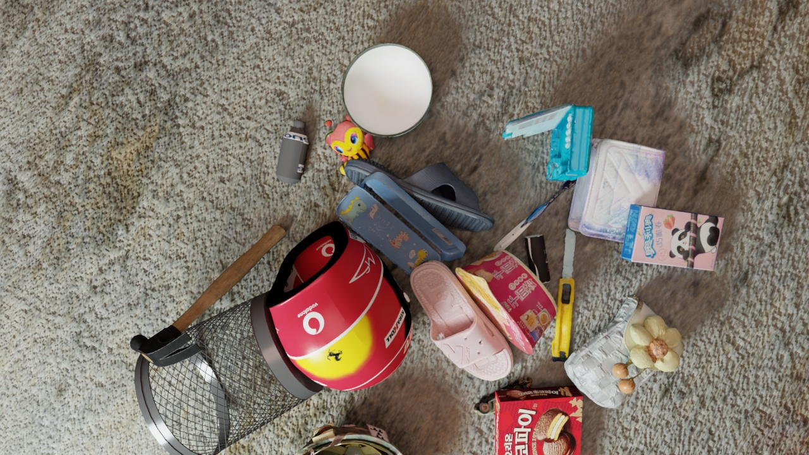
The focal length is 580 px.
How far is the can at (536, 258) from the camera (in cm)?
97.1
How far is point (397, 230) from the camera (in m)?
0.939
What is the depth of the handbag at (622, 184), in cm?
93.3
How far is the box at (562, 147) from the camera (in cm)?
86.7
